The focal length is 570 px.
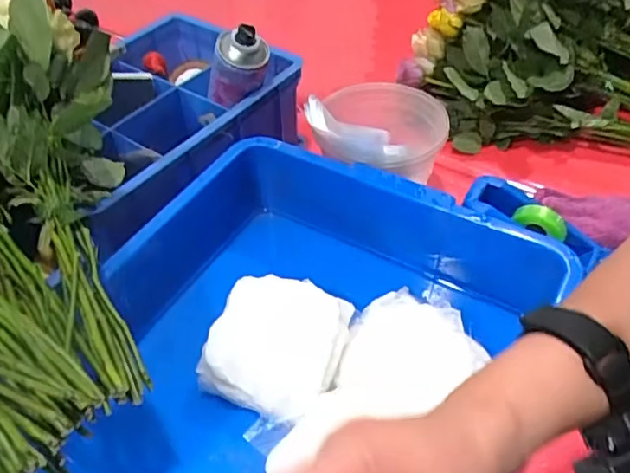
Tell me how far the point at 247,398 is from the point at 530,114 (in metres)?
0.616

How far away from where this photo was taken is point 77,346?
44.5 cm

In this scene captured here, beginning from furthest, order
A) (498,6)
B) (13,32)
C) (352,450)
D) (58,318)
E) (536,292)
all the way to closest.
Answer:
(498,6) > (536,292) > (13,32) > (58,318) > (352,450)

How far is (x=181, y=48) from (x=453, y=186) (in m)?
0.475

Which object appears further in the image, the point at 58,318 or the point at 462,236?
the point at 462,236

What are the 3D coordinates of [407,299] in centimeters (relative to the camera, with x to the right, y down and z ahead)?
(9.5, 6.5, 59.2)

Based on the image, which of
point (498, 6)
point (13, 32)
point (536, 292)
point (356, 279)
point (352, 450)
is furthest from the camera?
point (498, 6)

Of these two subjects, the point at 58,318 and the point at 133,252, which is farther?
the point at 133,252

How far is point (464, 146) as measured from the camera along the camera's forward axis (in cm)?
85.7

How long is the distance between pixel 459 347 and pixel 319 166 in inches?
9.83

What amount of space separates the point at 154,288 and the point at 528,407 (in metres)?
0.436

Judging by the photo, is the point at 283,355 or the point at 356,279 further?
the point at 356,279

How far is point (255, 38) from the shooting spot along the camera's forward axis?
0.671 m

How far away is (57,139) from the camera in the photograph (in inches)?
22.12

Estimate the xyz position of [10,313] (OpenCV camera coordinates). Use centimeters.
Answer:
(-21.9, 5.5, 41.5)

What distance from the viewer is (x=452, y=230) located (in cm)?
62.6

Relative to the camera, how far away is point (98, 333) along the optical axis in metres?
0.447

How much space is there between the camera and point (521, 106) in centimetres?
85.7

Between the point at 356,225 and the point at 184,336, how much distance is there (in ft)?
0.775

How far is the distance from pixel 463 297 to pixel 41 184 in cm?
45.5

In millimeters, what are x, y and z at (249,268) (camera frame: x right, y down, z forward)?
(-81, 39, 715)

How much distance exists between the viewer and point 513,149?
876 millimetres

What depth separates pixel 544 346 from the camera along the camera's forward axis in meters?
0.303
